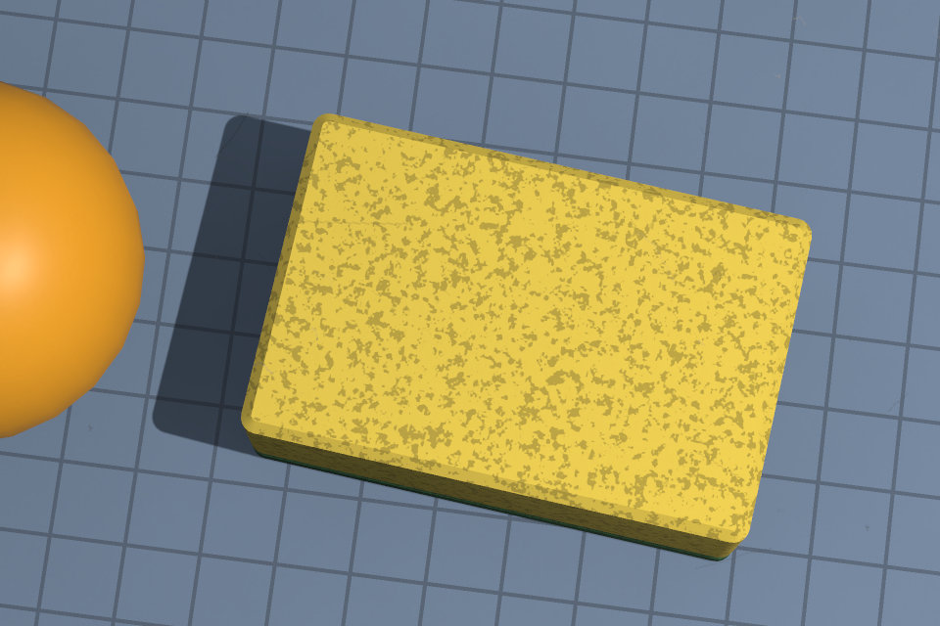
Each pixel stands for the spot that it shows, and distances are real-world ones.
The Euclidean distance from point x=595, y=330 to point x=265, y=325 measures 6cm.
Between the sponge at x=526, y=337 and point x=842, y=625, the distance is 9cm.
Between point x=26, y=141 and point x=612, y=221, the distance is 11cm.
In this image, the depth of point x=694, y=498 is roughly 53cm.
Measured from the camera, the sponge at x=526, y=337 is 54cm away.
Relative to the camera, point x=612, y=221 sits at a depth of 54cm.
